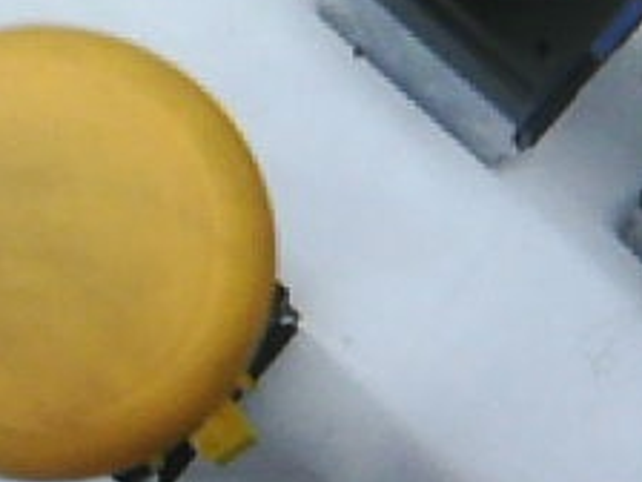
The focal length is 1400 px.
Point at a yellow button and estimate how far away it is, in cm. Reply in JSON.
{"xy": [47, 236], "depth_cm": 11.4}
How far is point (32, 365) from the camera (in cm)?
11.4
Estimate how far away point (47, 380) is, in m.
0.114
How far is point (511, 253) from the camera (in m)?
0.193
